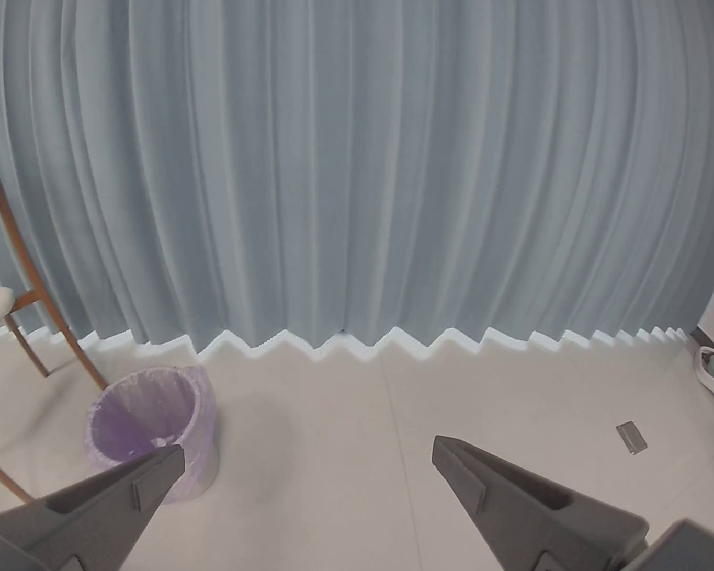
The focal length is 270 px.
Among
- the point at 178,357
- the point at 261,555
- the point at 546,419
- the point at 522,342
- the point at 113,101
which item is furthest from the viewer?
the point at 522,342

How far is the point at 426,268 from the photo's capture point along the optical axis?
2.474ft

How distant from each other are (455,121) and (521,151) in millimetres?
190

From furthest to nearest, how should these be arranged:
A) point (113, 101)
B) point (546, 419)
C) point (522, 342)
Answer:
point (522, 342)
point (546, 419)
point (113, 101)

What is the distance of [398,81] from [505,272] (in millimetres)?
563

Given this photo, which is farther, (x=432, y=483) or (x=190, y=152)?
(x=190, y=152)

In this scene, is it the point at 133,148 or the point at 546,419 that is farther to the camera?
the point at 546,419

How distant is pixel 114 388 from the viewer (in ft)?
1.222

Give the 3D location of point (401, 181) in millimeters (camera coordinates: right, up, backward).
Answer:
(106, 236, -609)

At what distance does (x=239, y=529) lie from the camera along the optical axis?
0.366 meters

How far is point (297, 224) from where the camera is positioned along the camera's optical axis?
654 mm

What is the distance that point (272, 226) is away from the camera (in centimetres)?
70.2

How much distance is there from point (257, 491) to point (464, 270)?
29.39 inches

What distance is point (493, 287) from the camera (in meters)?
0.795

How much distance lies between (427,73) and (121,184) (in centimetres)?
79.0

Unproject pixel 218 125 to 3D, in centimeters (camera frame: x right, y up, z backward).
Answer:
(-29.0, 36.2, -50.3)

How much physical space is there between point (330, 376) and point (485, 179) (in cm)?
66.0

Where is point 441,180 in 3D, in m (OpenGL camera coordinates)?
(0.208, 0.255, -0.640)

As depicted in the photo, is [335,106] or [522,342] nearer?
[335,106]

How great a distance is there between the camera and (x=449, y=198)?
652mm

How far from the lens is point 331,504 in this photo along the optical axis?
0.440 metres

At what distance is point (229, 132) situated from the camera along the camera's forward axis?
51.3 centimetres

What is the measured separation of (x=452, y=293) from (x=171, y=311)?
88.4 cm
